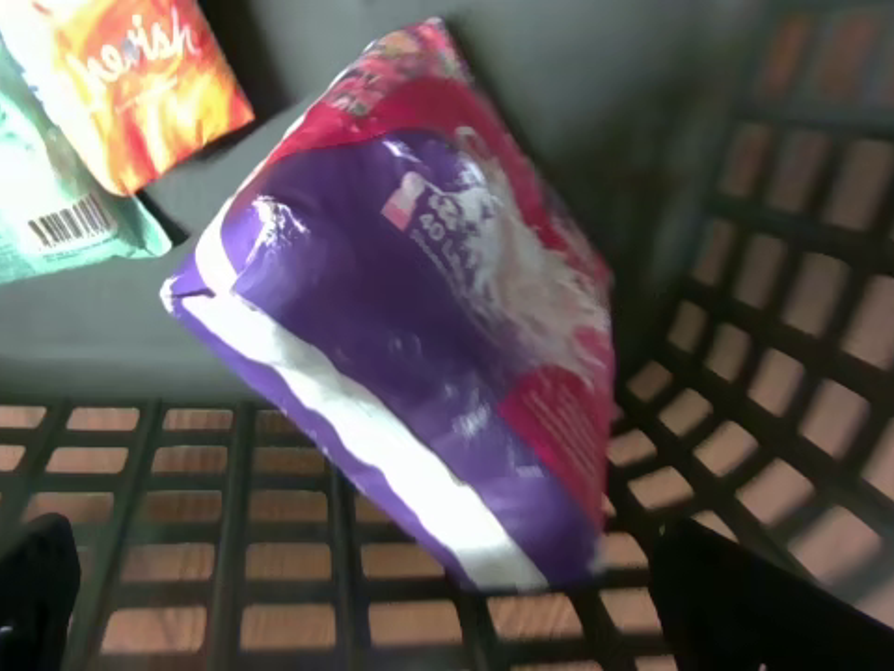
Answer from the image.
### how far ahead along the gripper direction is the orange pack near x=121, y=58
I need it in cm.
around 11.0 centimetres

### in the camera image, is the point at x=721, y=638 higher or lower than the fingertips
lower

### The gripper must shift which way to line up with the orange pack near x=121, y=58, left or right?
left

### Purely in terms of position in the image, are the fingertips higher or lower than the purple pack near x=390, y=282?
lower

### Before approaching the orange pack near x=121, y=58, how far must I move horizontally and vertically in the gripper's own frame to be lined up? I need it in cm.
left: 6.5 centimetres and up: 6.8 centimetres

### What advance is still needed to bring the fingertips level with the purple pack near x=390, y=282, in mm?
around 52 millimetres

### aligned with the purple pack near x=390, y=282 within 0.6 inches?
no

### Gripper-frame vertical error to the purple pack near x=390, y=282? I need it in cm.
up: 2.5 centimetres

